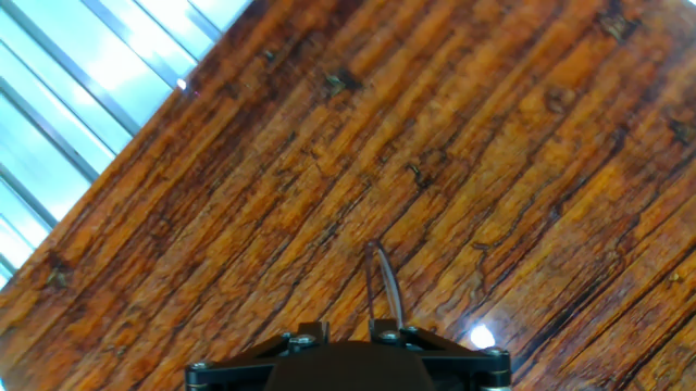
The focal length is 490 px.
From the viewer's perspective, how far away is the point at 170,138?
0.312 metres

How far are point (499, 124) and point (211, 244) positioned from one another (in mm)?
195

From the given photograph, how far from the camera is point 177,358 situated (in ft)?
1.004

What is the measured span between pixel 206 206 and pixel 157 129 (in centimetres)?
5.8

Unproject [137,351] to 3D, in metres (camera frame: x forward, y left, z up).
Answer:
(0.307, 0.134, -0.093)

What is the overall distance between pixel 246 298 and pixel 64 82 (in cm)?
18.2

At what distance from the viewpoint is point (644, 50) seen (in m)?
0.304

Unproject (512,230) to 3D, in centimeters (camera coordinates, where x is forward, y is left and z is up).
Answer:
(30.2, -9.9, -1.7)

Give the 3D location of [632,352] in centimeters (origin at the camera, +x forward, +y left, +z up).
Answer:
(29.7, -16.9, -9.1)

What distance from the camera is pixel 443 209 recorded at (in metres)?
0.304

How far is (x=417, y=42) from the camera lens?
309mm

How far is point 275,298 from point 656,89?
0.879 feet

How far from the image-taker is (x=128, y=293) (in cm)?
30.9

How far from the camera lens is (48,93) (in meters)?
0.318

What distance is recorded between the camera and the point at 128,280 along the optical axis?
0.309m

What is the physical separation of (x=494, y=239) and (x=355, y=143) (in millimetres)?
104

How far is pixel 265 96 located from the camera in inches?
12.24

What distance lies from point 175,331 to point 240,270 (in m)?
0.055
